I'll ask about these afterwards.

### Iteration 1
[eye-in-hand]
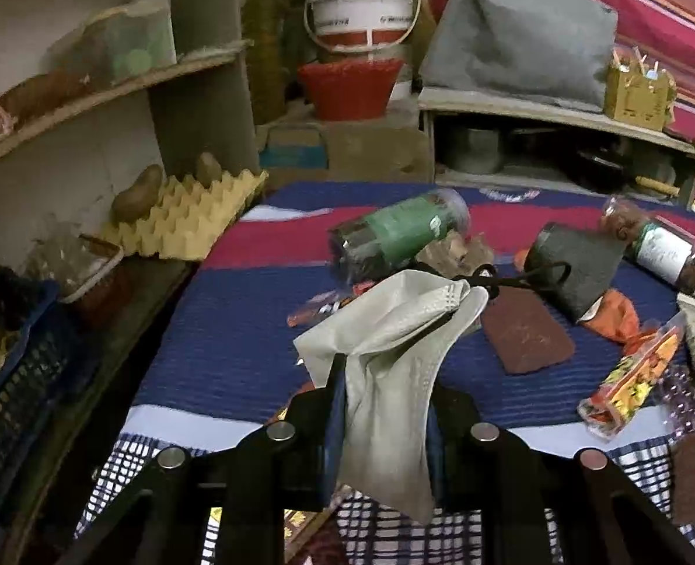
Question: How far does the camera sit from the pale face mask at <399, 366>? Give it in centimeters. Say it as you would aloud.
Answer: Ten centimetres.

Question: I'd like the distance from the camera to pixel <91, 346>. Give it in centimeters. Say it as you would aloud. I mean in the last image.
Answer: Thirty-nine centimetres.

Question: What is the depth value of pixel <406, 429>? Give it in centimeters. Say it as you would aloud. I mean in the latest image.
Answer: Nine centimetres.


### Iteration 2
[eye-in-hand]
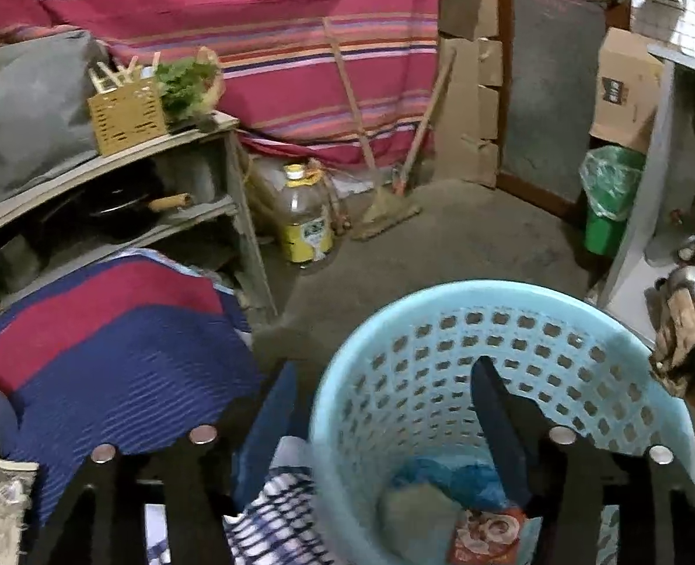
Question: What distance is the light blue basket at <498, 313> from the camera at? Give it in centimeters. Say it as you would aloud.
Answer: Twenty-eight centimetres.

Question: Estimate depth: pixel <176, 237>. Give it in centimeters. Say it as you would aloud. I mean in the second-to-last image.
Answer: Fifty-five centimetres.

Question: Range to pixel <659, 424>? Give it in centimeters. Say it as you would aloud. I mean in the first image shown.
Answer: Sixteen centimetres.

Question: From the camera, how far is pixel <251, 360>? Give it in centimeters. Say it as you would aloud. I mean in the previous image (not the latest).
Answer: Twenty-six centimetres.

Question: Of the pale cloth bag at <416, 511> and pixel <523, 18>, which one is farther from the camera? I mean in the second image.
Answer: Pixel <523, 18>.

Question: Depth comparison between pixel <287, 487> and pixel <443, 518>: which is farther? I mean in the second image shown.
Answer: Pixel <443, 518>.

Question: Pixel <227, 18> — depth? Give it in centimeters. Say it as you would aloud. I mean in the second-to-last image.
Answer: Fifty-three centimetres.

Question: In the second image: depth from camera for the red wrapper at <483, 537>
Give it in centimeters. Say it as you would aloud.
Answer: Twenty-nine centimetres.

